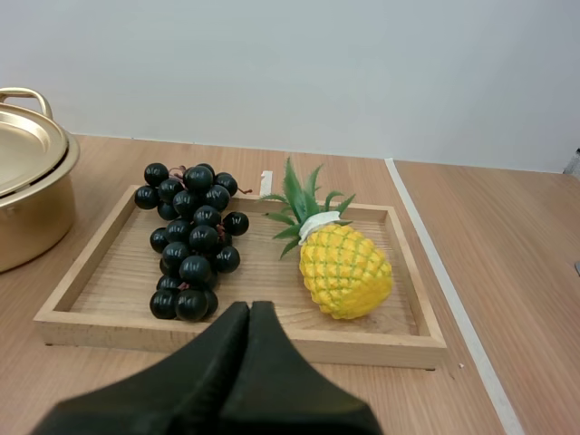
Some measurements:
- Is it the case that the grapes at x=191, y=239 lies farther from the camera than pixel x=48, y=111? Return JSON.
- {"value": false}
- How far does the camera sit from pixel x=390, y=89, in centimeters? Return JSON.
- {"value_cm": 43.0}
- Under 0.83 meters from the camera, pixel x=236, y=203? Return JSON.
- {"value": true}
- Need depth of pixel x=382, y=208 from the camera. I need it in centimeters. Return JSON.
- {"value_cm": 34.5}
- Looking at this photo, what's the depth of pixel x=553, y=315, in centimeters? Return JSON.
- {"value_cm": 28.3}
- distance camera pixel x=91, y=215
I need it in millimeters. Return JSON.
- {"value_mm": 335}
